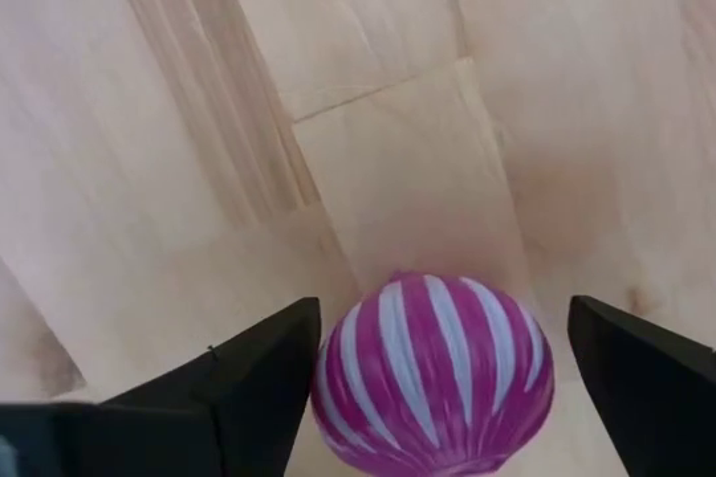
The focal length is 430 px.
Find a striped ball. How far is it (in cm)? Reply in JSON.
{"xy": [434, 383], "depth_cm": 7.8}
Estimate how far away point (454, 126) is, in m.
0.106
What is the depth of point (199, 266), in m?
0.120
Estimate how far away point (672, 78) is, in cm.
10.1
